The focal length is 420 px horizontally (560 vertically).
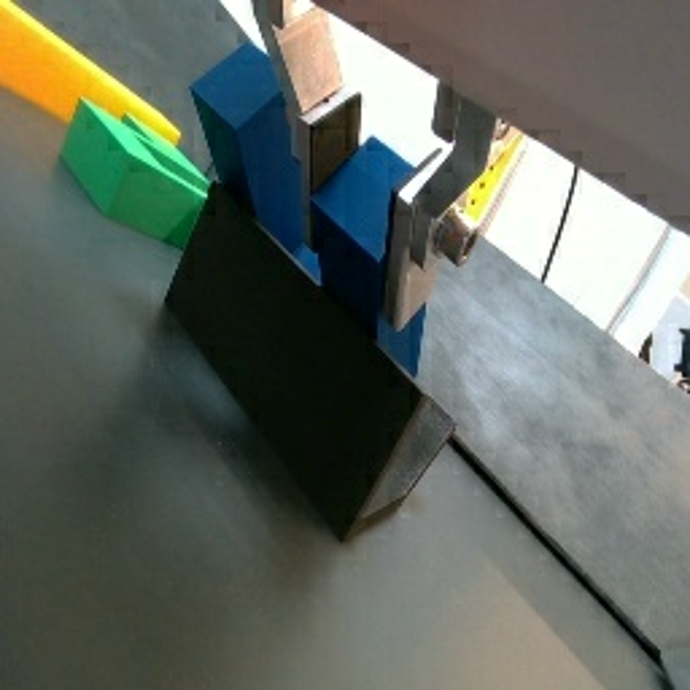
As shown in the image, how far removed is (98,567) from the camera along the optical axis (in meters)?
0.08

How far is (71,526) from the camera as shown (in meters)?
0.09

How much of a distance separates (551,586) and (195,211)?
28.5 centimetres

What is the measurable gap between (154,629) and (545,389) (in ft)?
1.24

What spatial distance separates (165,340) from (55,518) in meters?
0.09

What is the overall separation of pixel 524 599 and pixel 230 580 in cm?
17.4

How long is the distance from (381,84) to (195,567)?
2.082 feet

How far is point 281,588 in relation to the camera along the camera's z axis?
112mm

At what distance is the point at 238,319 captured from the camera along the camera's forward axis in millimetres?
175

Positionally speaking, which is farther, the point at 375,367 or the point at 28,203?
the point at 28,203

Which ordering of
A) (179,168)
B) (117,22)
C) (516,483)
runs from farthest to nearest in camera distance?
1. (117,22)
2. (516,483)
3. (179,168)

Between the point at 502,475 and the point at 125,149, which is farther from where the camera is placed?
the point at 502,475

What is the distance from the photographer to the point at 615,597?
11.81 inches

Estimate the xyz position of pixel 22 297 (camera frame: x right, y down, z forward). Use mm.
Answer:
(-98, -12, 130)

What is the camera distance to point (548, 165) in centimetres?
53.8

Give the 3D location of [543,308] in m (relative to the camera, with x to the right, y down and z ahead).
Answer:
(0.214, -0.031, 0.435)

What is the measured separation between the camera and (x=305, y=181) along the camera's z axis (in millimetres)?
135

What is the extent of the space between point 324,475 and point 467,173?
0.295 ft

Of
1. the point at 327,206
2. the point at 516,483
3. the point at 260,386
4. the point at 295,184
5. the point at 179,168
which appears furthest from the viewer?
the point at 516,483

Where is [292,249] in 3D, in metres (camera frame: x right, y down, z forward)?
(-0.022, -0.036, 0.205)

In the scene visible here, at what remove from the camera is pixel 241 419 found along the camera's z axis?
0.16 metres

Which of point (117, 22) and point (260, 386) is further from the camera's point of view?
point (117, 22)

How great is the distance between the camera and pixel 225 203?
18.2cm
